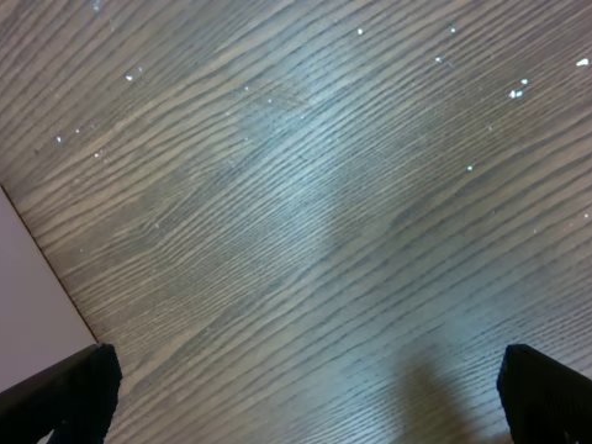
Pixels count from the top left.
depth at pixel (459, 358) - 29.0 cm
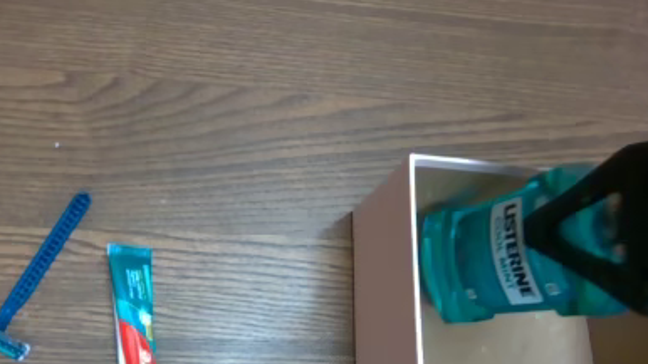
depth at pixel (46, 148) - 36.4 cm
